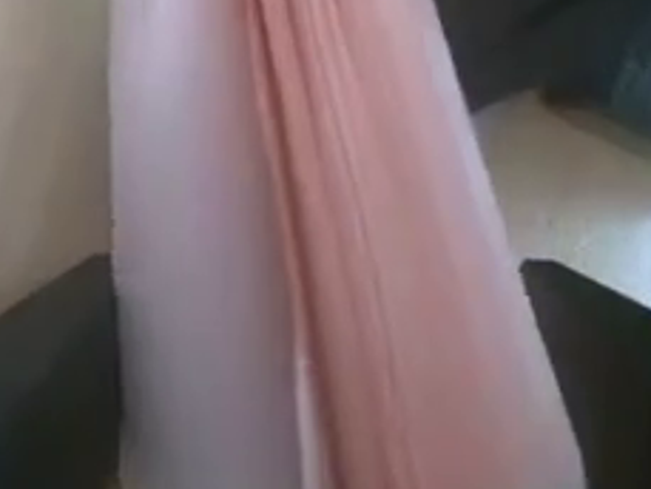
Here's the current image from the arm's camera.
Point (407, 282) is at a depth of 9.6 cm.
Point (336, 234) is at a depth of 9.8 cm.
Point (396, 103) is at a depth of 10.1 cm.
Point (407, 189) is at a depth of 9.9 cm.
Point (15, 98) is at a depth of 11.0 cm.
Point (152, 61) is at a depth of 10.6 cm.
